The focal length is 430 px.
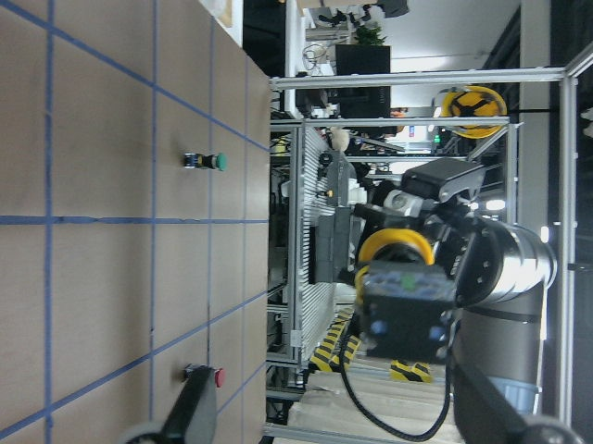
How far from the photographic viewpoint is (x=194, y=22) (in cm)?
89.7

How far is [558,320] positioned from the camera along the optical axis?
45.36 inches

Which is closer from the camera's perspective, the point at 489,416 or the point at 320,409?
the point at 489,416

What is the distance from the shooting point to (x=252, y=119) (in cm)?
127.4

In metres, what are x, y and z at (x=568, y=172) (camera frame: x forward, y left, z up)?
(1.188, -0.746, 0.142)

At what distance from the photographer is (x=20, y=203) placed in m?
0.49

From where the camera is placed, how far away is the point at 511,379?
0.41m

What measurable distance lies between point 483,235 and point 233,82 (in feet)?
3.00

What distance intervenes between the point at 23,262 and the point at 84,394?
228 millimetres

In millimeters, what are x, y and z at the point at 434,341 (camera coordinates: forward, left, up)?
(264, -83, -73)

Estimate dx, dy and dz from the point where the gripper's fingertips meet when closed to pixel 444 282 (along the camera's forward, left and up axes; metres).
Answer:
(0.104, -0.077, 0.021)

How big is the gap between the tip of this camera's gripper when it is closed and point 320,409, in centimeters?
215.5

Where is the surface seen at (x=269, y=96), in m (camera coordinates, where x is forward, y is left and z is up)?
(1.439, 0.100, 0.427)

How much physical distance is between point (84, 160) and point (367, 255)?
462 mm

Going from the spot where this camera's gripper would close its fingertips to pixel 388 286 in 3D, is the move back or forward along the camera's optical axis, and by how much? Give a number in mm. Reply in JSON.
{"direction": "forward", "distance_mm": 106}

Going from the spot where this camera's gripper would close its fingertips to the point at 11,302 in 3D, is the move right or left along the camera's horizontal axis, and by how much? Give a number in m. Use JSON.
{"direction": "left", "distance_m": 0.339}

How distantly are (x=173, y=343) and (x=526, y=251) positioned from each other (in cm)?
67.9

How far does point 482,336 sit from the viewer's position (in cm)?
42.4

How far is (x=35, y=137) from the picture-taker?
0.51 metres

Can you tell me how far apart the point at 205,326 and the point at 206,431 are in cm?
90.4

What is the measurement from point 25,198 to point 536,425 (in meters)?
0.55

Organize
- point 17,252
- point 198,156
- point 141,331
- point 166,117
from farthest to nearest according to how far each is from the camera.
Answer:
point 198,156 → point 166,117 → point 141,331 → point 17,252

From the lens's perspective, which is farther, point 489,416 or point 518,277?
point 518,277

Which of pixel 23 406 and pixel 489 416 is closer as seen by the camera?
pixel 489 416

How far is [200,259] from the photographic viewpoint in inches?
37.83

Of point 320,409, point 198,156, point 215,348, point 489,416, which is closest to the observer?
point 489,416

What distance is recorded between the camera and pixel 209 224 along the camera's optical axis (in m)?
1.01
